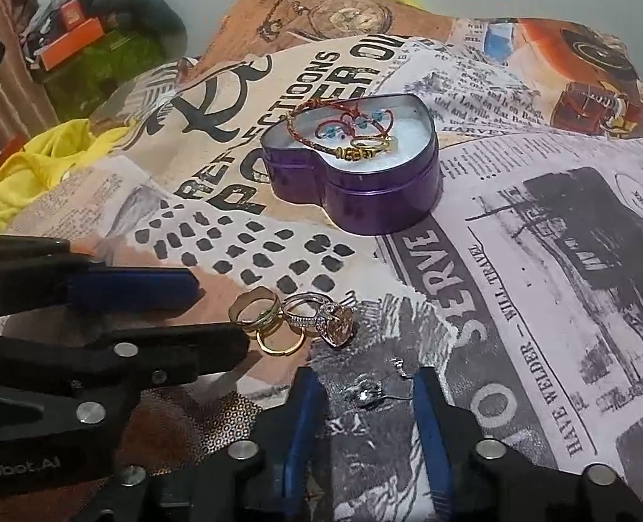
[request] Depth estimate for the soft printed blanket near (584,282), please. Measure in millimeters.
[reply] approximately 128 millimeters
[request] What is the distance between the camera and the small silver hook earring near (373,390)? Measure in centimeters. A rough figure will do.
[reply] approximately 12 centimeters
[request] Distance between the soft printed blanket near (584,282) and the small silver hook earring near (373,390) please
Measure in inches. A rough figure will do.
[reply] approximately 4 inches
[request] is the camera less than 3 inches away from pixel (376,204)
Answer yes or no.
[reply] no
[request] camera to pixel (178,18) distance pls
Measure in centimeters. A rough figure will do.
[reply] approximately 137 centimeters
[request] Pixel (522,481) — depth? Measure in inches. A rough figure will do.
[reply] approximately 2 inches
